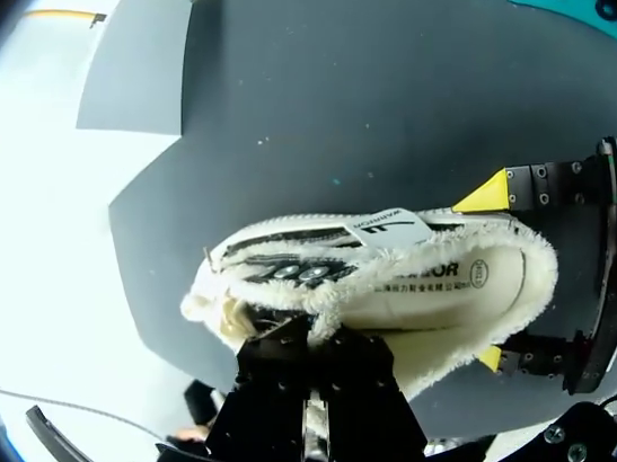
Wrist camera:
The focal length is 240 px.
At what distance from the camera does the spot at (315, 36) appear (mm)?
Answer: 155 millimeters
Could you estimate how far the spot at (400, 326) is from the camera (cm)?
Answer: 12.6 centimeters
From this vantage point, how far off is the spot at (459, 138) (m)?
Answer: 0.123 meters
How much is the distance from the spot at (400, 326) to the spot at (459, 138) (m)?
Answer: 0.125 meters
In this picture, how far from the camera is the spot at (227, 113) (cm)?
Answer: 20.8 centimeters
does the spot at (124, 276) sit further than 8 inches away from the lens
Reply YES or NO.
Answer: YES
